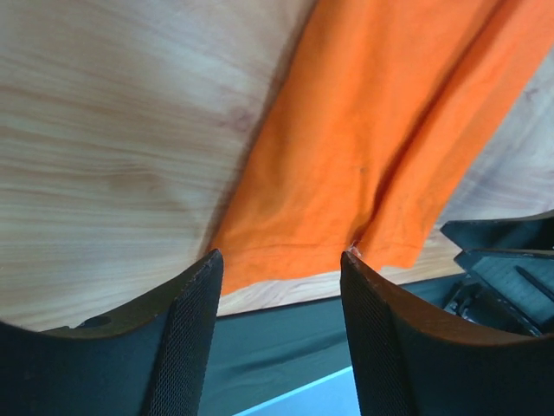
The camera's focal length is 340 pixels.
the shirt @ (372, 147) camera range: 18 cm.
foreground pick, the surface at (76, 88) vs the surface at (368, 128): The surface at (76, 88).
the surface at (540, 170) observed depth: 40 cm.
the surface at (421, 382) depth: 6 cm.
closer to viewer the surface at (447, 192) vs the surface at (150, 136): The surface at (150, 136).
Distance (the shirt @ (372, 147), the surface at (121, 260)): 13 cm.
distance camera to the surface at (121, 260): 14 cm.
